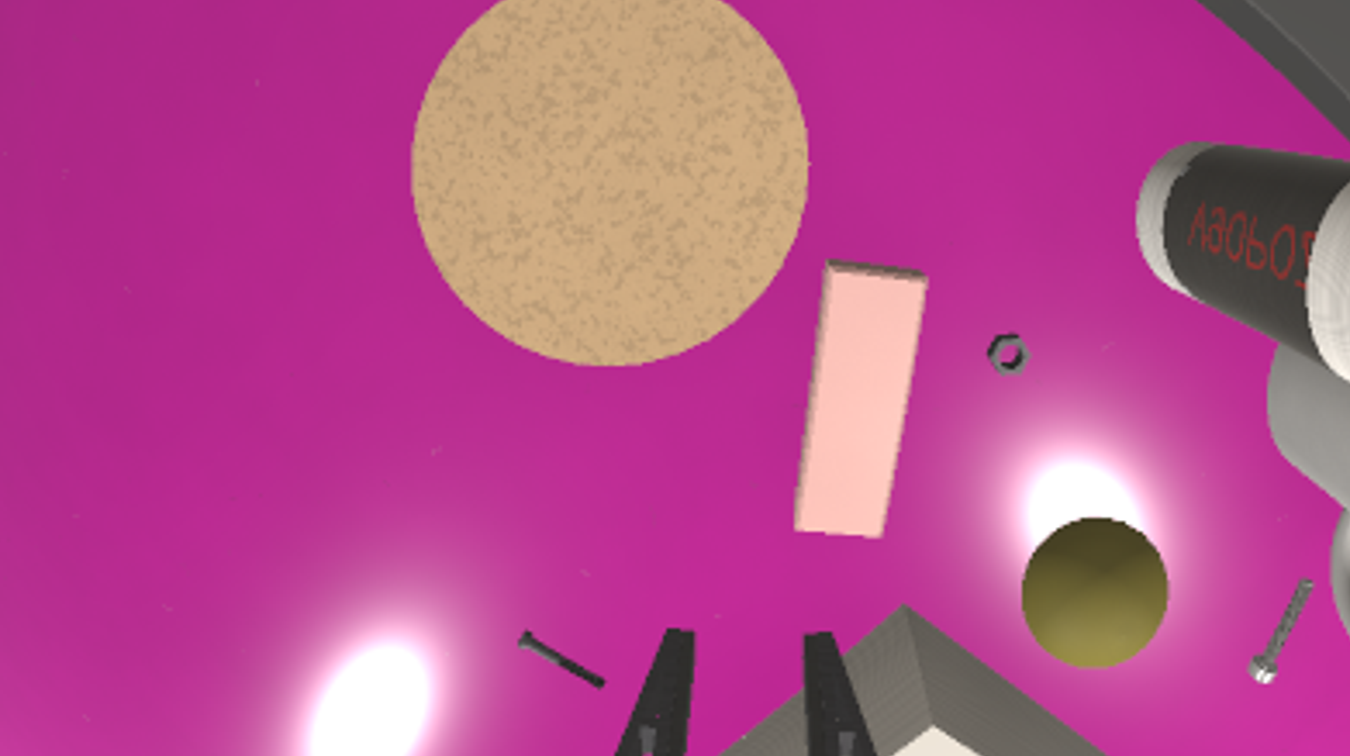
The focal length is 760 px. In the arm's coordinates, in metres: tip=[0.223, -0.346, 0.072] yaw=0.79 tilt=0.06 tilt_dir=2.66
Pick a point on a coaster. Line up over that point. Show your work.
Coaster: pixel (609, 167)
Going straight down, the gripper lands at: (756, 486)
Error right in the picture: about -0.036 m
Error up in the picture: about 0.086 m
Picture right, in the arm's axes = (cos(yaw), sin(yaw)) = (cos(0.79), sin(0.79)) = (0.704, 0.710)
Picture up, in the arm's axes = (-sin(yaw), cos(yaw)) = (-0.710, 0.704)
Move = error right * picture right + error up * picture up = -0.036 * (0.704, 0.710) + 0.086 * (-0.710, 0.704) = (-0.086, 0.035) m
Target = tip + move = (0.223, -0.346) + (-0.086, 0.035) = (0.137, -0.311) m
Distance to move = sqrt((-0.086)^2 + 0.035^2) = 0.093 m
Lined up before moving (within 0.02 m)? 0.093 >= 0.02, so no
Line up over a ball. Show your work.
Ball: pixel (1096, 592)
Going straight down, the gripper lands at: (756, 486)
Error right in the picture: about 0.088 m
Error up in the picture: about -0.010 m
Picture right, in the arm's axes = (cos(yaw), sin(yaw)) = (cos(0.79), sin(0.79)) = (0.704, 0.710)
Picture up, in the arm's axes = (-sin(yaw), cos(yaw)) = (-0.710, 0.704)
Move = error right * picture right + error up * picture up = 0.088 * (0.704, 0.710) + (-0.010) * (-0.710, 0.704) = (0.069, 0.055) m
Target = tip + move = (0.223, -0.346) + (0.069, 0.055) = (0.292, -0.291) m
Distance to move = sqrt(0.069^2 + 0.055^2) = 0.088 m
Lined up before moving (within 0.02 m)? 0.088 >= 0.02, so no
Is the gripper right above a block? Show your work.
Block: pixel (857, 395)
Going straight down, the gripper lands at: (756, 486)
Error right in the picture: about 0.025 m
Error up in the picture: about 0.032 m
Picture right, in the arm's axes = (cos(yaw), sin(yaw)) = (cos(0.79), sin(0.79)) = (0.704, 0.710)
Picture up, in the arm's axes = (-sin(yaw), cos(yaw)) = (-0.710, 0.704)
Move = error right * picture right + error up * picture up = 0.025 * (0.704, 0.710) + 0.032 * (-0.710, 0.704) = (-0.005, 0.040) m
Target = tip + move = (0.223, -0.346) + (-0.005, 0.040) = (0.218, -0.306) m
Distance to move = sqrt((-0.005)^2 + 0.040^2) = 0.040 m
Lined up (within 0.02 m)? 0.040 >= 0.02, so no
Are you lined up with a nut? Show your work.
Nut: pixel (1020, 357)
Going straight down, the gripper lands at: (756, 486)
Error right in the picture: about 0.069 m
Error up in the picture: about 0.040 m
Picture right, in the arm's axes = (cos(yaw), sin(yaw)) = (cos(0.79), sin(0.79)) = (0.704, 0.710)
Picture up, in the arm's axes = (-sin(yaw), cos(yaw)) = (-0.710, 0.704)
Move = error right * picture right + error up * picture up = 0.069 * (0.704, 0.710) + 0.040 * (-0.710, 0.704) = (0.020, 0.077) m
Target = tip + move = (0.223, -0.346) + (0.020, 0.077) = (0.243, -0.269) m
Distance to move = sqrt(0.020^2 + 0.077^2) = 0.080 m
Lined up (within 0.02 m)? 0.080 >= 0.02, so no
